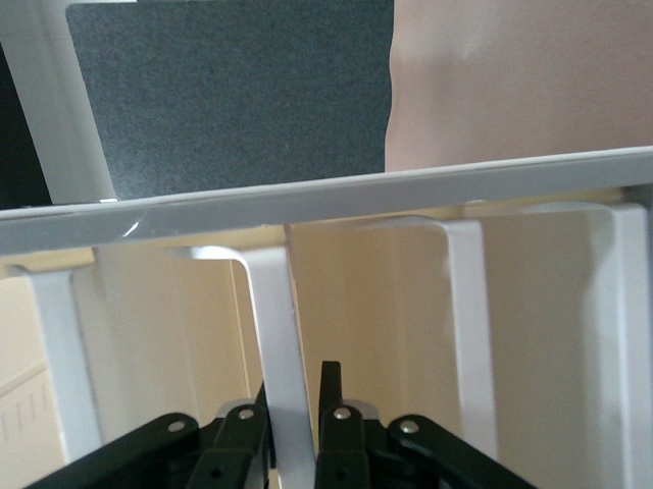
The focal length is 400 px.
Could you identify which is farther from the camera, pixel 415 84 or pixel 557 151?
pixel 415 84

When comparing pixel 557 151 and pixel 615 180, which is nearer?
pixel 615 180

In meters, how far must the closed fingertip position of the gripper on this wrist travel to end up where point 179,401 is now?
0.059

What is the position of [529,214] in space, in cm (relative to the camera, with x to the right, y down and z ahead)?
(7.8, -1.3, 15.4)

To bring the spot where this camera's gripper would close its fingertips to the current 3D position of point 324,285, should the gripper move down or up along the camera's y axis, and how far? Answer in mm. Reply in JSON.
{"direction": "up", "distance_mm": 43}

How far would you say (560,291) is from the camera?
0.549ft

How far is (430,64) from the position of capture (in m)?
0.374

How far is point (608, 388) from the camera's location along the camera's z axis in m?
0.163

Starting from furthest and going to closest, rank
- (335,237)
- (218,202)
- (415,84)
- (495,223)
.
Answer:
(415,84)
(335,237)
(495,223)
(218,202)

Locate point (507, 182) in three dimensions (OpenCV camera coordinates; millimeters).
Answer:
(57, -21, 125)

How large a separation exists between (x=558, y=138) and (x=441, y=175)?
0.430ft

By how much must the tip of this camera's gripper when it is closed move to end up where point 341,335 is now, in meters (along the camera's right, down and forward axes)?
(0.017, -0.014, 0.055)

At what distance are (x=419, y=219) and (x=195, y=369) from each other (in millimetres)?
132

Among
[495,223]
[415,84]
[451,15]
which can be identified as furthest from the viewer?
[415,84]

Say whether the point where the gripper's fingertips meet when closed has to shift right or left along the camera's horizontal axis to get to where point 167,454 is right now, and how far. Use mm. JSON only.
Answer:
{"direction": "left", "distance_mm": 32}

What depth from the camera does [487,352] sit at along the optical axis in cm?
13.6

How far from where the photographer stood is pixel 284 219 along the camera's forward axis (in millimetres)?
119

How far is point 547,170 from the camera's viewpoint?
12.7cm

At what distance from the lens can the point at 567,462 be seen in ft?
0.632

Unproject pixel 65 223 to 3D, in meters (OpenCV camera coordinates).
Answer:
(-0.078, -0.007, 0.115)

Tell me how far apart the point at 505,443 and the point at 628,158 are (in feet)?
0.543

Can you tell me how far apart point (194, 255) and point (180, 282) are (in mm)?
39

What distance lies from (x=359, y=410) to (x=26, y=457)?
178mm

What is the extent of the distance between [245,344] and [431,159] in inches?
10.54

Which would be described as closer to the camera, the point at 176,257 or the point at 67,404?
the point at 67,404

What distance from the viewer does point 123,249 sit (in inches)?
5.69

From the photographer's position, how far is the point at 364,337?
216 mm
